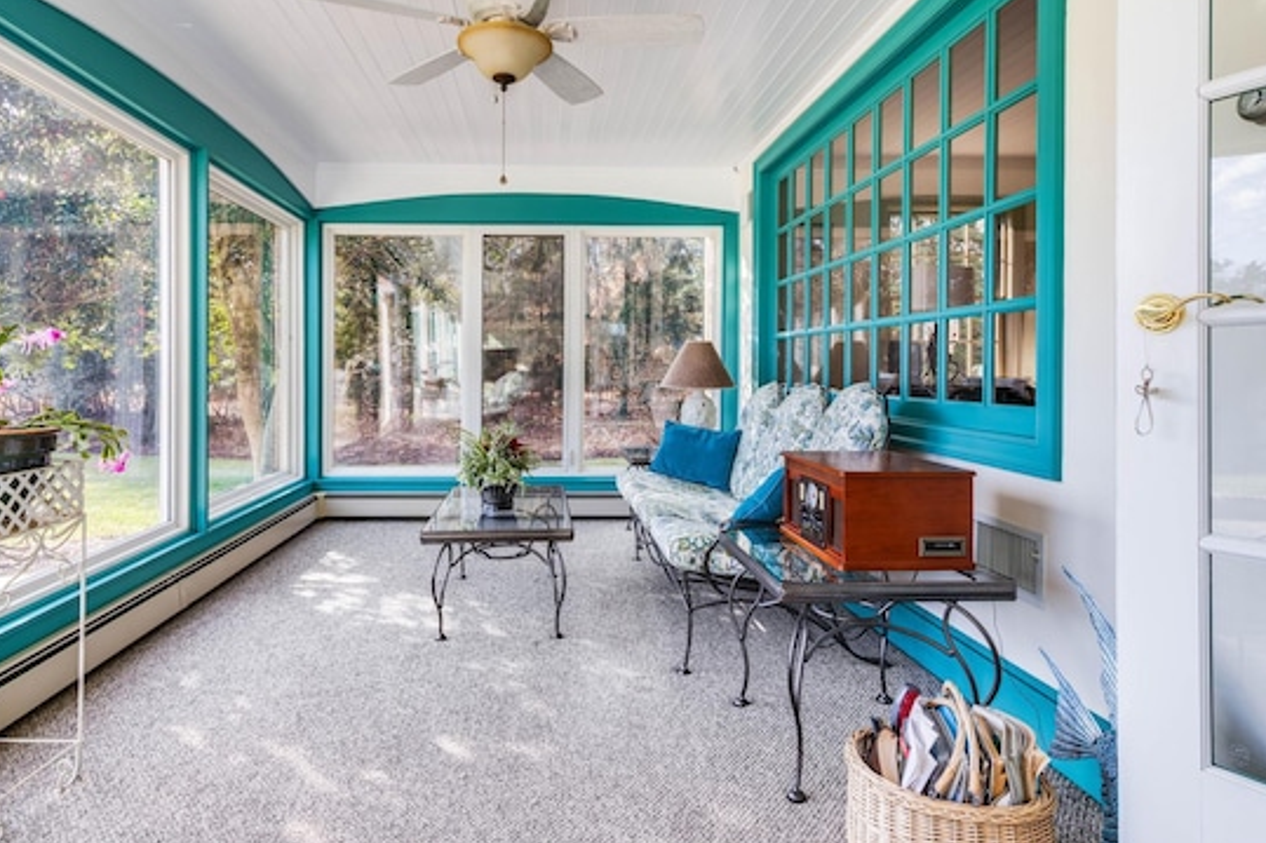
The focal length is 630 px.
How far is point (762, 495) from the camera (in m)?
2.29
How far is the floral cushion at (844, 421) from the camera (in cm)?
251.2
